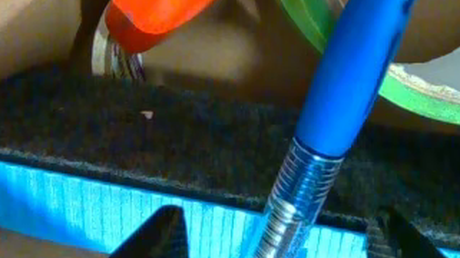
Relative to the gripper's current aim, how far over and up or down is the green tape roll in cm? right by 3.5, then up by 2.2
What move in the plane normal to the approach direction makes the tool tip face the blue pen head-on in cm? right by 1.4, then up by 3.9
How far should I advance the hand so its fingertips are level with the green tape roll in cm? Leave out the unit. 1.1
